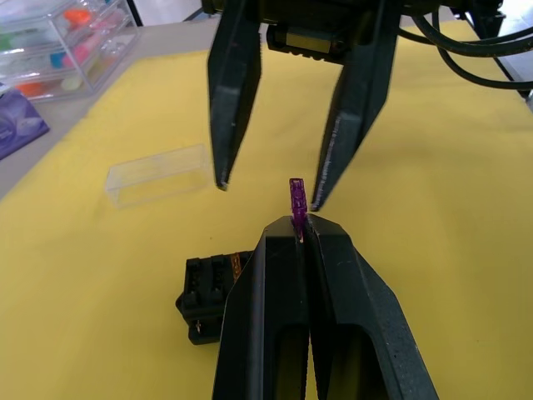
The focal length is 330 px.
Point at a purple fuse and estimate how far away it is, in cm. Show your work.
Pixel: (298, 203)
Endpoints: (296, 178), (301, 235)
Size in the image = sqrt((301 - 296)**2 + (235 - 178)**2) = 57 px
True size ~ 1.6 cm
Distance = focal length * true size / size in the image = 330 * 1.6 / 57 = 9.3 cm
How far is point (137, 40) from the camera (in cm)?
68.5
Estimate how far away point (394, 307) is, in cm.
6.3
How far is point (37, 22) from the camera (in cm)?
46.5
